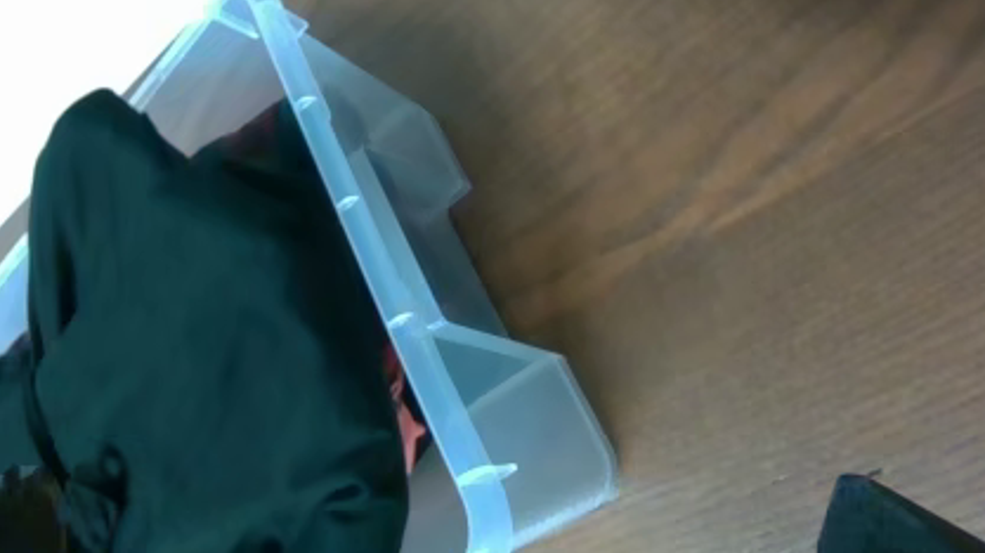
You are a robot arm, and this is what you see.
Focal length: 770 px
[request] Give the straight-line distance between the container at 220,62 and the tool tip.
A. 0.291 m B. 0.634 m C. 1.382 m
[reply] A.
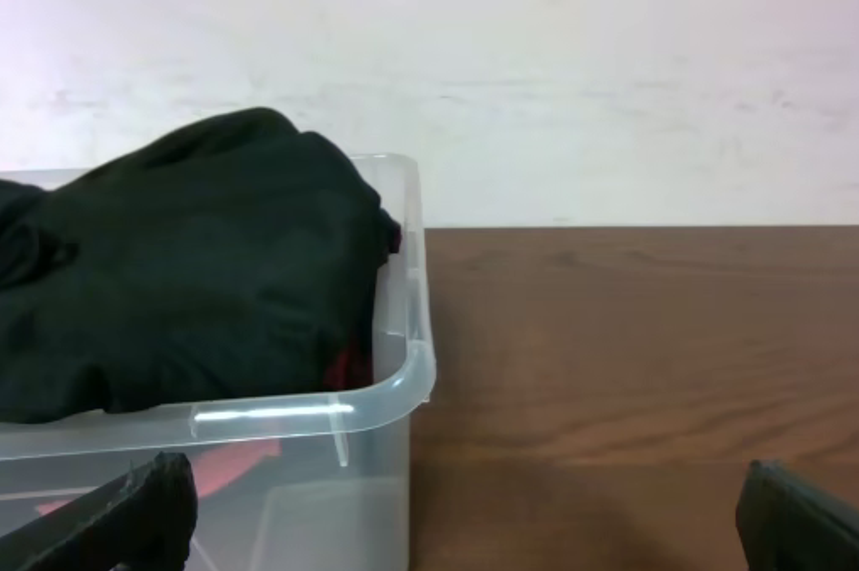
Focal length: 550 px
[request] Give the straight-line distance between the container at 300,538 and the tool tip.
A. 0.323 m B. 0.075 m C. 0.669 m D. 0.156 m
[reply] D.
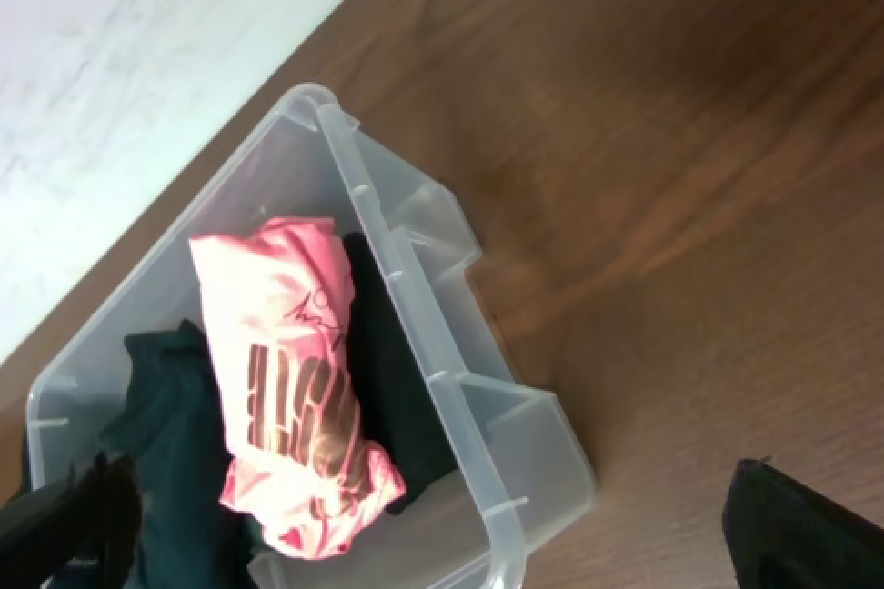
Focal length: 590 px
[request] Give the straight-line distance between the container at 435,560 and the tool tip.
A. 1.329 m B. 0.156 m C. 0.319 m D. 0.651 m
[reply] C.
